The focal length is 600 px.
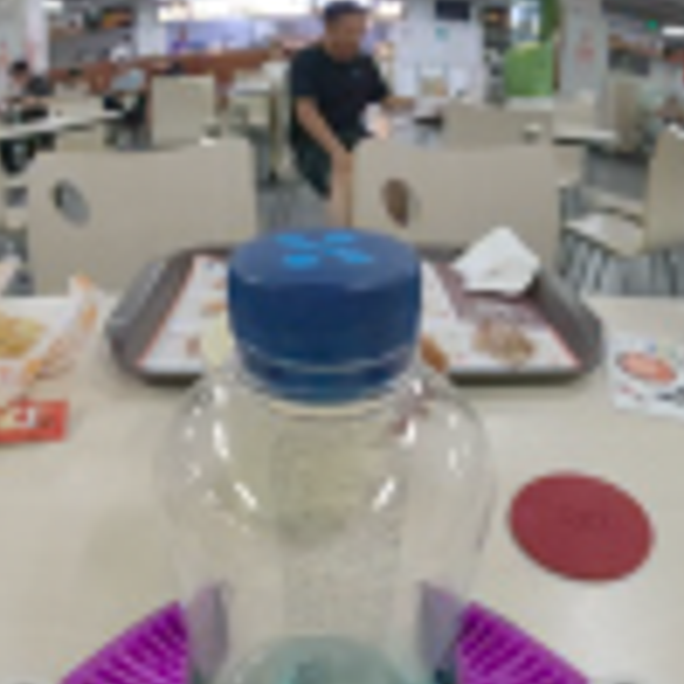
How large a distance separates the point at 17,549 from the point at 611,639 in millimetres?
316

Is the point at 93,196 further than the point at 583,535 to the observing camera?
Yes

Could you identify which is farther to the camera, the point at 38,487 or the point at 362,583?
the point at 38,487

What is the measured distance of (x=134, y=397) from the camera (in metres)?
0.431

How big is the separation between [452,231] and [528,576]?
2.048ft

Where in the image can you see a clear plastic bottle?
[328, 535]

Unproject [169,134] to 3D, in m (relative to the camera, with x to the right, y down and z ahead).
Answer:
(-1.102, -1.345, 3.622)

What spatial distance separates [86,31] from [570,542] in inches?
313.31

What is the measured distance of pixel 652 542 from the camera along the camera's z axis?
30.3cm

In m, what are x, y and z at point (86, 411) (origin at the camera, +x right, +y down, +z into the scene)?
(-0.188, 0.049, 0.414)

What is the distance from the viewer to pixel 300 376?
79 mm

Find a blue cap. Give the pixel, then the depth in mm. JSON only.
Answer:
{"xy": [328, 307], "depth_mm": 75}

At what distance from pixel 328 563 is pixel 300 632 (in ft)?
0.052

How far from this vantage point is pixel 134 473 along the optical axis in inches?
13.89

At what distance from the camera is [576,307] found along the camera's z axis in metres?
0.535

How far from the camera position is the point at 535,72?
92.25 inches

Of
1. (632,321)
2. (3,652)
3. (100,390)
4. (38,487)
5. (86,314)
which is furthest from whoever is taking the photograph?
(632,321)

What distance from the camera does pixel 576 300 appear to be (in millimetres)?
550

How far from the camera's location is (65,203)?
809 millimetres
